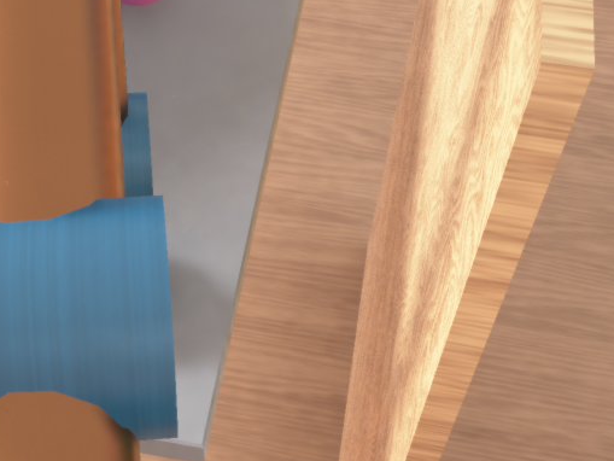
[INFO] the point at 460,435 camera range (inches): 72.0
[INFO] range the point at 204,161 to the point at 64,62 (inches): 23.1
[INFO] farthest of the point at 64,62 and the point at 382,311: point at 382,311
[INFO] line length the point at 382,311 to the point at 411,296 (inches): 14.2
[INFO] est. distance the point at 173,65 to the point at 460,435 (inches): 41.3
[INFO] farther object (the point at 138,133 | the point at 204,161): point at 204,161
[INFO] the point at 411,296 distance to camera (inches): 33.7
